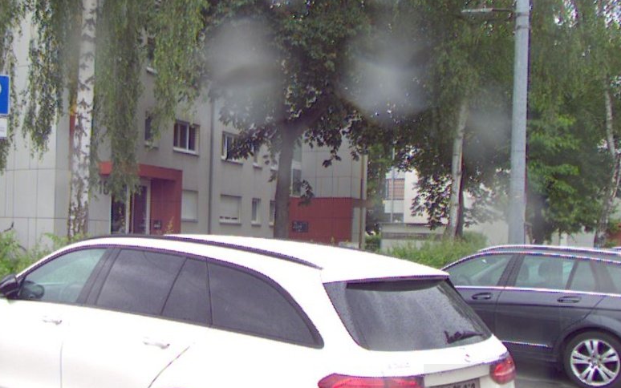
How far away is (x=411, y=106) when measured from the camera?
92.3 feet

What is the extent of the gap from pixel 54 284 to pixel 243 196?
31320mm

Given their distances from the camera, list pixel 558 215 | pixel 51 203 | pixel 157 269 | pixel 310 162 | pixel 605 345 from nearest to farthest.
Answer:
pixel 157 269, pixel 605 345, pixel 51 203, pixel 310 162, pixel 558 215

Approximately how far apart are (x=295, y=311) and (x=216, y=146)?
99.6 feet

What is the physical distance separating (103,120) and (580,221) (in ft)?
147

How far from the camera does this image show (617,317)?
9.03 metres

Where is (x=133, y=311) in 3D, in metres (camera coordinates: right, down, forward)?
(-1.04, 0.67, 4.61)

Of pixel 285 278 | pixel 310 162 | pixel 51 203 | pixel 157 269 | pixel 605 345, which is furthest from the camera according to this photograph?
pixel 310 162

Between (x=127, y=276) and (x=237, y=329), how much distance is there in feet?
3.37

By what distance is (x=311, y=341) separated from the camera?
392cm

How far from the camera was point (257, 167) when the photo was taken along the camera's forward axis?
37873 millimetres

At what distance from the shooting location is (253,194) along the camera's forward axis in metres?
37.4

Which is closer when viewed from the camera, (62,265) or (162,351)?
(162,351)

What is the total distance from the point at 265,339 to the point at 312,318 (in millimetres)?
258

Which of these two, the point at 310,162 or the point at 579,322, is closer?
the point at 579,322

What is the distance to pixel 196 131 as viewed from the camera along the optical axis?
108 ft

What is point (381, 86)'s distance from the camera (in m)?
26.8

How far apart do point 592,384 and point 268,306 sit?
19.2ft

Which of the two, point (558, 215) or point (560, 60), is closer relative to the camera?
point (560, 60)

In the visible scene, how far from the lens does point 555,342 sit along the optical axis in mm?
9350

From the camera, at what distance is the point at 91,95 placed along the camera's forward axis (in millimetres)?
14306

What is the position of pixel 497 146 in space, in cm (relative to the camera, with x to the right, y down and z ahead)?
(686, -169, 3292)

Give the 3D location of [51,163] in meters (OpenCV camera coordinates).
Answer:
(-6.98, -0.87, 20.93)
